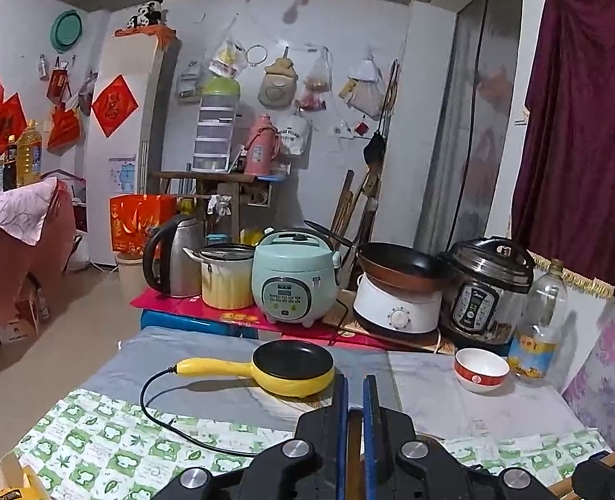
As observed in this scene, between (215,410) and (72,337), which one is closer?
(215,410)

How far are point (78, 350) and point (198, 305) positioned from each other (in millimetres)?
923

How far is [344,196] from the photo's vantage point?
2.287m

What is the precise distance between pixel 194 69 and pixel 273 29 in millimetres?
624

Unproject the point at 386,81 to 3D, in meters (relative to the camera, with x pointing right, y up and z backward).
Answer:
(0.496, 1.193, -2.041)

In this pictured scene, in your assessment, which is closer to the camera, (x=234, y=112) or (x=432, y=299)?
(x=432, y=299)

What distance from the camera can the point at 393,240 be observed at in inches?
85.95

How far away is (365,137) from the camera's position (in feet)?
7.177

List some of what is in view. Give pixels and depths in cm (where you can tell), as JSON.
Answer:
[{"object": "bottle", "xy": [541, 326], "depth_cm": 56.9}, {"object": "wooden chopstick", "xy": [351, 499]}, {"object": "yellow electric pan", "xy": [296, 368], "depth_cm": 54.5}, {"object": "red-and-white bowl", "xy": [481, 368], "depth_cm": 56.2}]

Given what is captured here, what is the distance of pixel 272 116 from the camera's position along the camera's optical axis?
2.151 metres

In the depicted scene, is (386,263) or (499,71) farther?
(499,71)

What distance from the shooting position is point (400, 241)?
85.92 inches

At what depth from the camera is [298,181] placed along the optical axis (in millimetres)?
2303

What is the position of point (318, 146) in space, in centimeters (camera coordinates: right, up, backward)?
(6.4, 72.5, -222.8)

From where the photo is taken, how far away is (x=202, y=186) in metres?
1.962

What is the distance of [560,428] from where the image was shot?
410mm

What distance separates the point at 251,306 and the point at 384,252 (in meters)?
0.392

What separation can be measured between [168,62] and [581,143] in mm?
2481
